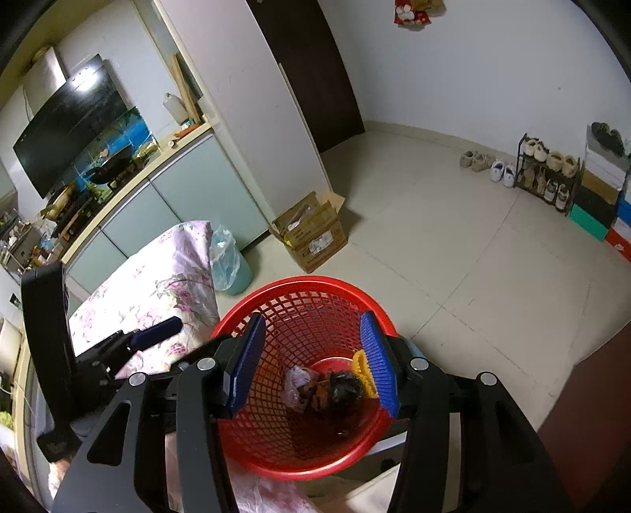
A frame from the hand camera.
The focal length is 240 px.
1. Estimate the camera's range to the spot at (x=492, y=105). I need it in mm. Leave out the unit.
965
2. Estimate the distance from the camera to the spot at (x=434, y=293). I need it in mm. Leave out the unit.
873
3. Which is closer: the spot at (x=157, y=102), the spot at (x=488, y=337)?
spot at (x=488, y=337)
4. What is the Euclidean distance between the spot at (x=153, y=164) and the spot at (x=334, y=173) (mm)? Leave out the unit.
1228
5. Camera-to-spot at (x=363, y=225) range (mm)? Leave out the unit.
1249
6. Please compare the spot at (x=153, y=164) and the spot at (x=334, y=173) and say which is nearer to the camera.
spot at (x=153, y=164)
